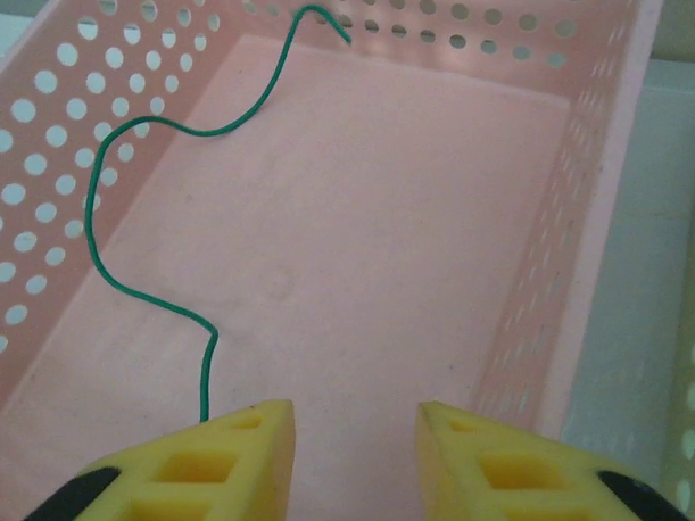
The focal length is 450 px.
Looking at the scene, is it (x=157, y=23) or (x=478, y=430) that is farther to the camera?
(x=157, y=23)

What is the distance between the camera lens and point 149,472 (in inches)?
2.51

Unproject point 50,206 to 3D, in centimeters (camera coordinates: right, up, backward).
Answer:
(-12.8, 2.3, -19.2)

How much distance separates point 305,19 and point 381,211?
11.1 centimetres

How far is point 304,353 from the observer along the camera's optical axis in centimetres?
18.5

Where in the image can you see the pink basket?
(556, 216)

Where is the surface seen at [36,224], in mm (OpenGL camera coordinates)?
(-132, 15, -189)

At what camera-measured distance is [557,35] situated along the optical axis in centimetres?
17.7

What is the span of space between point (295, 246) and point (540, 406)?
0.136 meters

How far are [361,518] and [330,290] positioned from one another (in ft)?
0.287

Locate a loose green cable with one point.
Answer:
[97,171]

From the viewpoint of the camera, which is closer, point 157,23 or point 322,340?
point 322,340

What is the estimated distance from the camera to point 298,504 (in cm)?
16.5

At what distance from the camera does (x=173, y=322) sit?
7.92 inches

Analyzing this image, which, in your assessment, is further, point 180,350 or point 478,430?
point 180,350

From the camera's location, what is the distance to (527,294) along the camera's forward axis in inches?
6.00

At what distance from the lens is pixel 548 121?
203 mm

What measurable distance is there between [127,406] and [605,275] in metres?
0.204

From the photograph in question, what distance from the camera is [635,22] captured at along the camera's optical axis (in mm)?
123
